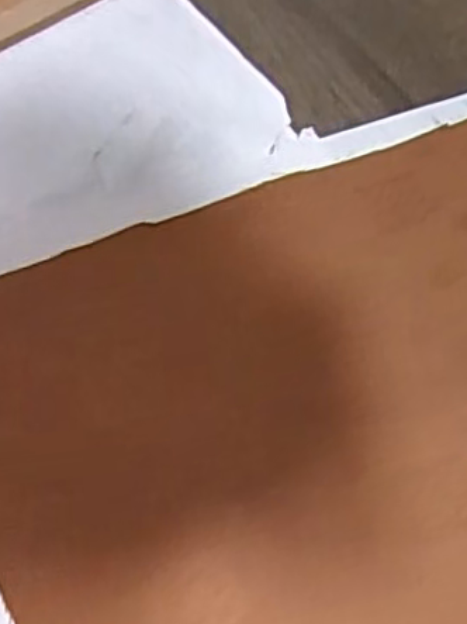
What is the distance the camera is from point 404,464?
0.382 metres

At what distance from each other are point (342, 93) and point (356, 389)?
0.158 m

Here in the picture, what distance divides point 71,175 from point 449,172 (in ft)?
0.607

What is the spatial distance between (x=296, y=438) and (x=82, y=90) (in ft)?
0.664

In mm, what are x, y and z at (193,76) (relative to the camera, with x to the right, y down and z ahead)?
(-21, -119, 450)

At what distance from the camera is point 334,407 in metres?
0.391

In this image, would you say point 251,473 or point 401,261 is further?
point 401,261

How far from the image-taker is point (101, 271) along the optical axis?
40.6 centimetres

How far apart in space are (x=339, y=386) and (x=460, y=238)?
0.321ft

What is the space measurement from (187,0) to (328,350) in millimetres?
206

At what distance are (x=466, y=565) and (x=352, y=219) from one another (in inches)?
6.39

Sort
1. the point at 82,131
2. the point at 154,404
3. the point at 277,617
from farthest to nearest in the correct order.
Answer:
the point at 82,131 > the point at 154,404 > the point at 277,617

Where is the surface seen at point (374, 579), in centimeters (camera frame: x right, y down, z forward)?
(5.5, 10.5, 35.8)

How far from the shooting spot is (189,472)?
377 millimetres

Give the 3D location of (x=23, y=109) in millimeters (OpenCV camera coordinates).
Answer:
(-106, -102, 438)

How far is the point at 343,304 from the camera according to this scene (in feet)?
1.350

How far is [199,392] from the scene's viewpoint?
0.392 meters

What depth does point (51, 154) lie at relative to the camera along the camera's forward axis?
0.426 metres

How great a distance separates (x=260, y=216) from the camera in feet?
1.396

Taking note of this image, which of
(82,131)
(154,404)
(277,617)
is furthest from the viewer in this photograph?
(82,131)

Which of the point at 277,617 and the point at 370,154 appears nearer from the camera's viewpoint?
the point at 277,617

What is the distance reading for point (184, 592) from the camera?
35.2 cm
